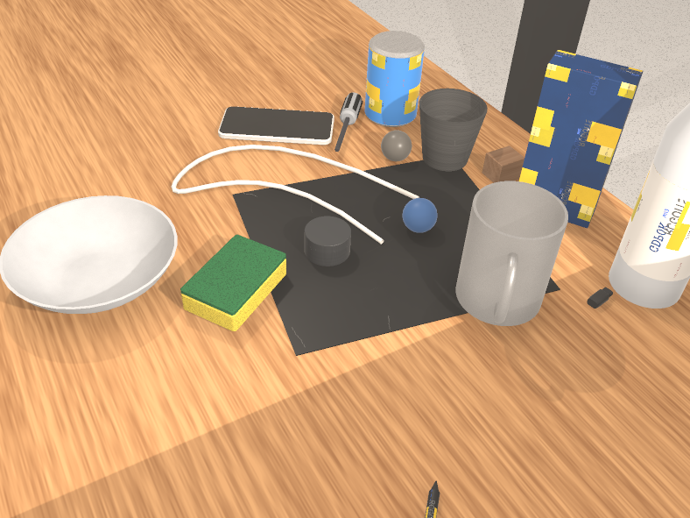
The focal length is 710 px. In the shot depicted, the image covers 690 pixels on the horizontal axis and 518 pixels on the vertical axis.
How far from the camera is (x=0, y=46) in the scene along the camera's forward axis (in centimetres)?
112.6

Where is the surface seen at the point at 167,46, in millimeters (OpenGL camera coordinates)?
(-285, 342, -1148)

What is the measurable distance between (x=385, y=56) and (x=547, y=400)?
49.1cm

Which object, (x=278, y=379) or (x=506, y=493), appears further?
(x=278, y=379)

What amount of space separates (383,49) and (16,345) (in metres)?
0.563

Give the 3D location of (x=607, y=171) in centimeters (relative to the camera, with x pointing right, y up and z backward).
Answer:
(28.9, 9.7, -78.7)

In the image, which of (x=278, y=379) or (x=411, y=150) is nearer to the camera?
(x=278, y=379)

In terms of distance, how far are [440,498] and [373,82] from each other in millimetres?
575

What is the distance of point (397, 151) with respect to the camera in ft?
2.960

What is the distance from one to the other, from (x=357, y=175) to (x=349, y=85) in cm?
23.3

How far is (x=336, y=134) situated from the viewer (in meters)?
0.973

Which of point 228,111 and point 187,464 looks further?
point 228,111

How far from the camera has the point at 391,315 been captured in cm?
72.6

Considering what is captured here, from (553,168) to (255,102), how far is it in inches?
17.37

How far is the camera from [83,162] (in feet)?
2.963

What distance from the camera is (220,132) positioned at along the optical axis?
3.123 ft

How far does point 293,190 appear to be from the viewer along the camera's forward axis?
86.6 centimetres

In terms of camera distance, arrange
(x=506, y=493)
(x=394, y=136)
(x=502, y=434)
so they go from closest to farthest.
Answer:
1. (x=506, y=493)
2. (x=502, y=434)
3. (x=394, y=136)

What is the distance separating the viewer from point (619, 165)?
223.6cm

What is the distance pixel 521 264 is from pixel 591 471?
0.190 meters

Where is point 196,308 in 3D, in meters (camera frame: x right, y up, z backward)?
(-0.147, -0.049, -0.706)

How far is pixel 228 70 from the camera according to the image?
1.095m

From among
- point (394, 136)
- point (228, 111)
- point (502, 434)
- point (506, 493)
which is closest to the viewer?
point (506, 493)
